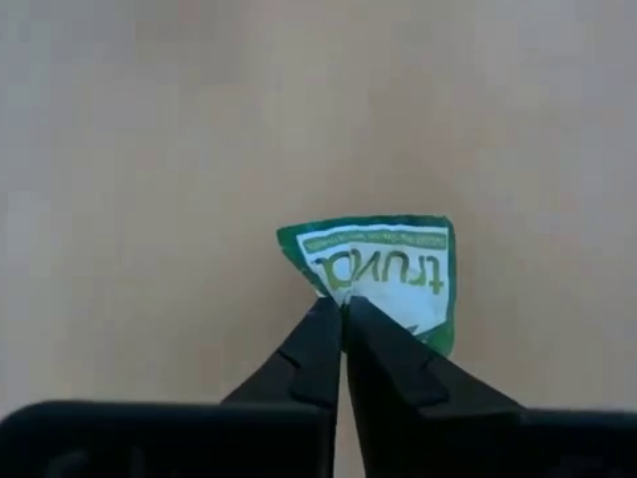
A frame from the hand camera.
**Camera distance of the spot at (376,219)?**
about 4.6 inches

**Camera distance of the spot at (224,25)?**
about 5.2 inches

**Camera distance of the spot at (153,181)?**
about 5.1 inches

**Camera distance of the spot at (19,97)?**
about 5.2 inches

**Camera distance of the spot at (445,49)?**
about 5.2 inches

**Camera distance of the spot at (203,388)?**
about 5.0 inches

